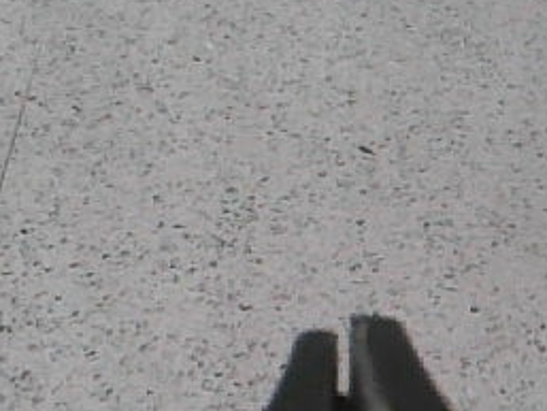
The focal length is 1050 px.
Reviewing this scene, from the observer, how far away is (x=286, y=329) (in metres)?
0.318

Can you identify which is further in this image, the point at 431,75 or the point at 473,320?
the point at 431,75

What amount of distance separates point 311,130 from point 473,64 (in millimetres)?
73

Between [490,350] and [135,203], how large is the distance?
0.125m

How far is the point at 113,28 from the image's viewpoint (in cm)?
41.2

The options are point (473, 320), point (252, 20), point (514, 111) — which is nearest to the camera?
point (473, 320)

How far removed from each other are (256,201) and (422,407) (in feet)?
0.848

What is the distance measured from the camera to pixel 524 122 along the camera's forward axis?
0.377 m

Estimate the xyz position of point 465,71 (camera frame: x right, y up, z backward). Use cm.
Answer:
(7.3, 5.1, -39.6)

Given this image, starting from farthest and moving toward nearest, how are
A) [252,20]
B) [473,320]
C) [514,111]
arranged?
[252,20] > [514,111] > [473,320]

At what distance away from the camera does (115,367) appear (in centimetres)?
30.9

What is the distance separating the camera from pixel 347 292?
0.326 m

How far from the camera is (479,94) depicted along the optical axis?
386 mm

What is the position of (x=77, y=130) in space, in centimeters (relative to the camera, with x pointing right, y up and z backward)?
(-6.9, 2.7, -37.4)

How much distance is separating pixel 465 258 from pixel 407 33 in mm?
115

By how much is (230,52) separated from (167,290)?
4.53 inches

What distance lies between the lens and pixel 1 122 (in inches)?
14.85

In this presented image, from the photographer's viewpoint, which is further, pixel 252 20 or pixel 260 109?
pixel 252 20

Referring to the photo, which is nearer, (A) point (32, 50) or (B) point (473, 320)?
(B) point (473, 320)

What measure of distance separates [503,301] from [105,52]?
7.10 inches

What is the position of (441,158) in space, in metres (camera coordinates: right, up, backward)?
(0.059, 0.016, -0.365)

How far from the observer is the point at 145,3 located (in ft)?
1.390

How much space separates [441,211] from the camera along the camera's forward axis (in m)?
0.348
